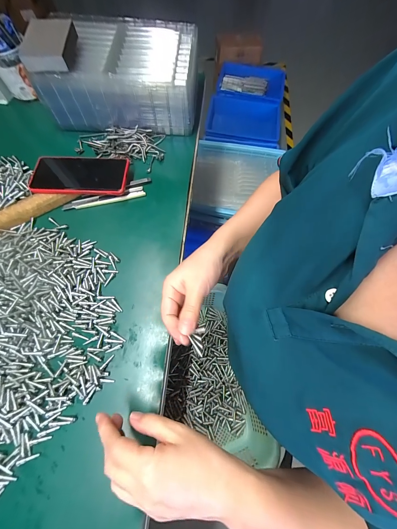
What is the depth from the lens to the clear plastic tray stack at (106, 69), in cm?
45.1
